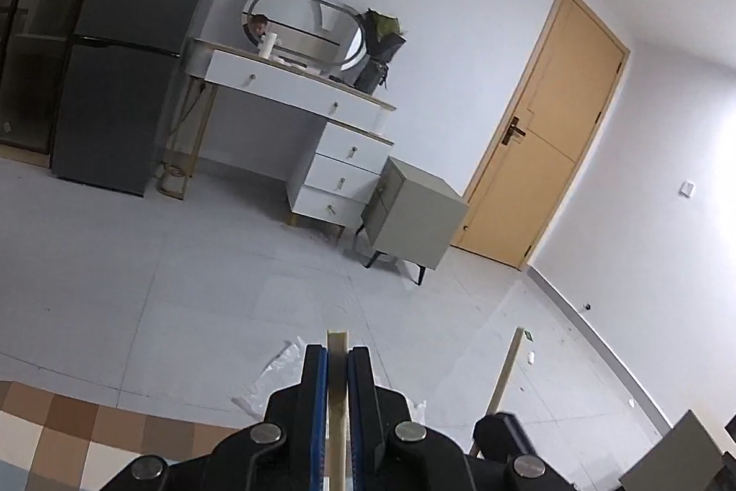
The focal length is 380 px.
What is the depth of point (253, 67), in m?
1.350
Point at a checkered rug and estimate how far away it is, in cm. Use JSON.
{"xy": [44, 462], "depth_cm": 27.6}
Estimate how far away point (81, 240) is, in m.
1.107
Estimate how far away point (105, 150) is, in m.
1.341
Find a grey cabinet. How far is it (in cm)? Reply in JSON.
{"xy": [416, 214], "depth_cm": 165.8}
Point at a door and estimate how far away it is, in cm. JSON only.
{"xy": [546, 133], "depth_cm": 228.2}
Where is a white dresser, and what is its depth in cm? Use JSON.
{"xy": [343, 146], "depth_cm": 163.6}
